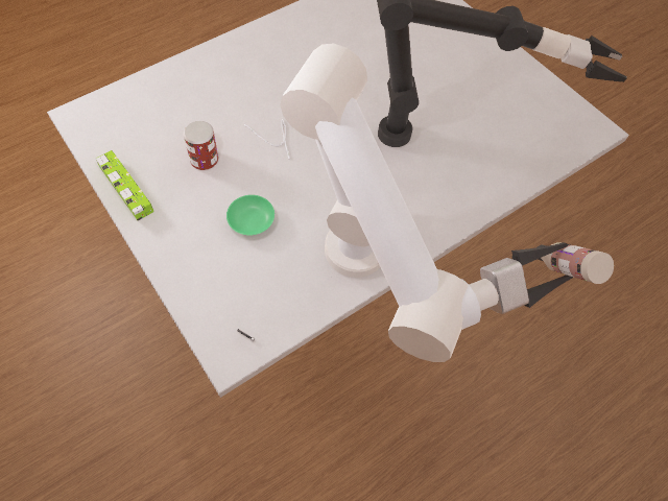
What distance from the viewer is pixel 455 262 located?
7.699 ft

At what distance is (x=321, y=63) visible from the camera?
976mm

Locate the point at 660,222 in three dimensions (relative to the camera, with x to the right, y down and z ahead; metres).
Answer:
(1.313, -0.112, 2.489)

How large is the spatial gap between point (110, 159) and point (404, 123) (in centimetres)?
74.8

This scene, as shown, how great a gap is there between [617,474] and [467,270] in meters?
0.83

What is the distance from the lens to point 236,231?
4.551 feet

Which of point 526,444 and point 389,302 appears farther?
point 389,302

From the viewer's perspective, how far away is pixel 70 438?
6.327 feet

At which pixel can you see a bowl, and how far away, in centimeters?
(251, 214), 143.8 centimeters

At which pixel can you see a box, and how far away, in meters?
[124, 185], 1.421 meters

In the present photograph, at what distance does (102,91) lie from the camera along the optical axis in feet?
5.32

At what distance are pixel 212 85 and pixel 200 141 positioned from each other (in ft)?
1.04

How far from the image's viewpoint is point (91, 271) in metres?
2.24

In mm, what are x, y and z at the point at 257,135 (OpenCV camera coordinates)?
(-203, -306, 1563)

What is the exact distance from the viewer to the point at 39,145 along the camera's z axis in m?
2.53

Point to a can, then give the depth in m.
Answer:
(200, 145), 1.416 m

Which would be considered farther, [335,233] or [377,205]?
[335,233]

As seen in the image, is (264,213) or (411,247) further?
(264,213)

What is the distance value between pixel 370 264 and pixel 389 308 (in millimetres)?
910

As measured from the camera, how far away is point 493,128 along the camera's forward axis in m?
1.62

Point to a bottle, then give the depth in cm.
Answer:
(580,263), 103.8 cm
